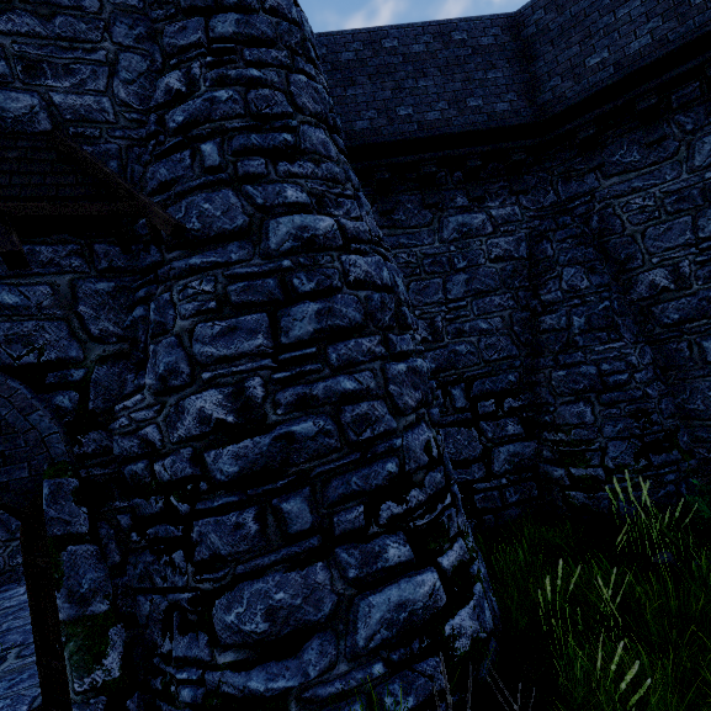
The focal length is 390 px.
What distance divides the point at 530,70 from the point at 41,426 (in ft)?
35.5

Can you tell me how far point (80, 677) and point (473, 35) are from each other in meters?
12.2

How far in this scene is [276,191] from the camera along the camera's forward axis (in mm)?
4598

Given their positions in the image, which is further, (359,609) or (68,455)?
(68,455)

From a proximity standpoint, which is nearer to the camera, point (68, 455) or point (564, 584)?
point (68, 455)

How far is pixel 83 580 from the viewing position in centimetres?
384

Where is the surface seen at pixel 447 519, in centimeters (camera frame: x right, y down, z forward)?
(110, 196, 468)

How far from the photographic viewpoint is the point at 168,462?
3.96 m

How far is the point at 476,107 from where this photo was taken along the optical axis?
8.44 meters

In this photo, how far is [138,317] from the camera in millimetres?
4443

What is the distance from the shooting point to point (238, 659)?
3574mm

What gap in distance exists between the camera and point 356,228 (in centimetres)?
510

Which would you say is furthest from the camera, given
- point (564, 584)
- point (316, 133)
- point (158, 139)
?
point (316, 133)

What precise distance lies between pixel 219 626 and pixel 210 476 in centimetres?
139

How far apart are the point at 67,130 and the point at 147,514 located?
4.53m

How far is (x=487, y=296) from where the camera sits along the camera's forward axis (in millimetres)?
8536

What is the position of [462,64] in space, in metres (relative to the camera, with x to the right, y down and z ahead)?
(2.25, -6.12, 8.52)

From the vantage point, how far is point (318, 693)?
3501 mm

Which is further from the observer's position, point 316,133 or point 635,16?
point 635,16

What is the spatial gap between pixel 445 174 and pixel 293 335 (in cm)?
646

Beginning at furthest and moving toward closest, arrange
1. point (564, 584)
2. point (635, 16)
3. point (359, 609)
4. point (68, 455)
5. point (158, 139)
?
1. point (635, 16)
2. point (158, 139)
3. point (564, 584)
4. point (68, 455)
5. point (359, 609)

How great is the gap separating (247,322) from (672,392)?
830 cm

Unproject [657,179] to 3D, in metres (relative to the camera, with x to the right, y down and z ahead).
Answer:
(5.83, -3.40, 7.85)
